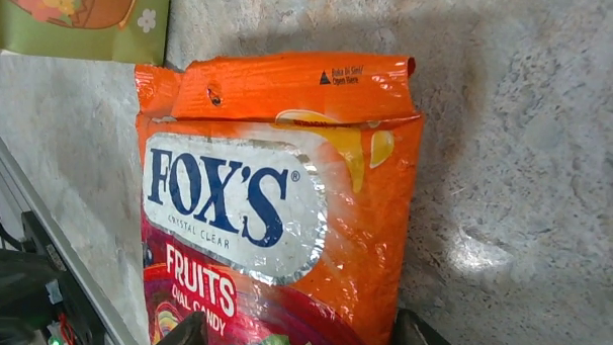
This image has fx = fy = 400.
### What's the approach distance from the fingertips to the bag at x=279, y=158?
0.018 meters.

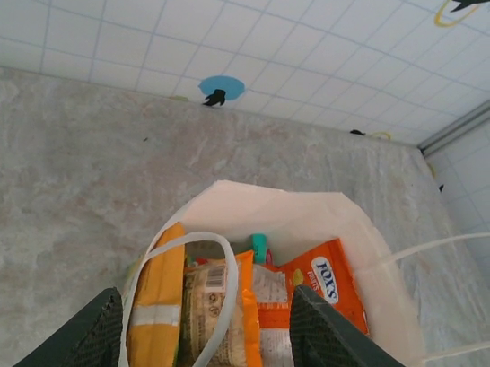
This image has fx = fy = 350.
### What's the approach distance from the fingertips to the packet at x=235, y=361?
0.098 meters.

